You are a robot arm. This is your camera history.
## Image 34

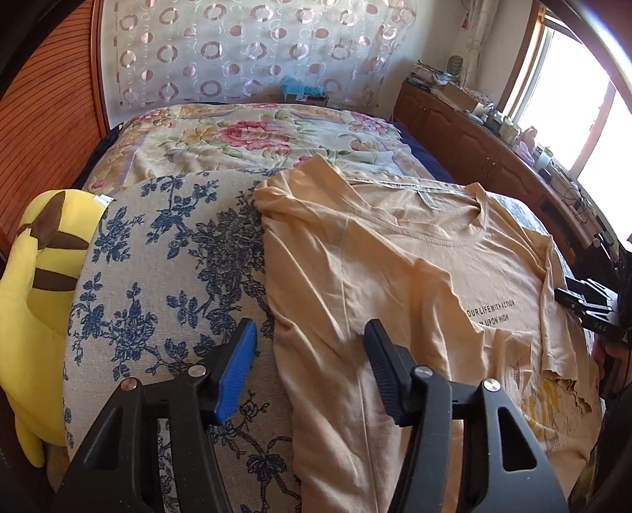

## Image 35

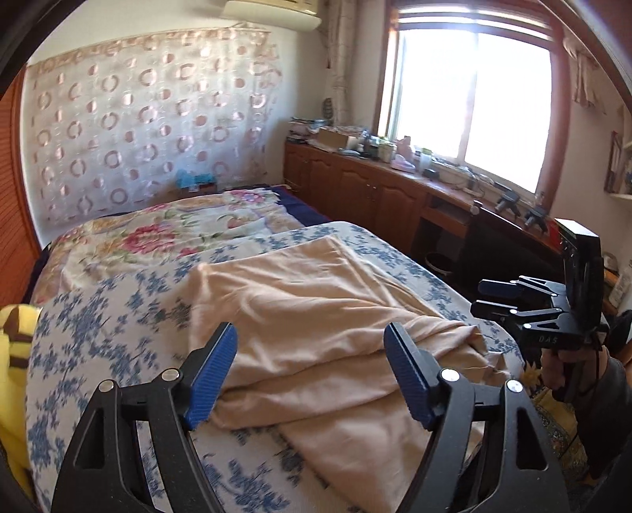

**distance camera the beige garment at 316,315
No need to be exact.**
Maybe 26 cm.

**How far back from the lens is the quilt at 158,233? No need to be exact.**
95 cm or so.

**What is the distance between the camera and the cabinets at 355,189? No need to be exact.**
About 164 cm from the camera.

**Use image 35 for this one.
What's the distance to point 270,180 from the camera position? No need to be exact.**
224 cm from the camera.

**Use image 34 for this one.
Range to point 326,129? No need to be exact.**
Maybe 95 cm.

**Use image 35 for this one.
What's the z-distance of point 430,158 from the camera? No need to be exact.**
143 cm, roughly.

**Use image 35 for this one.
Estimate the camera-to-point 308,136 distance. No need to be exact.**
Depth: 192 cm.

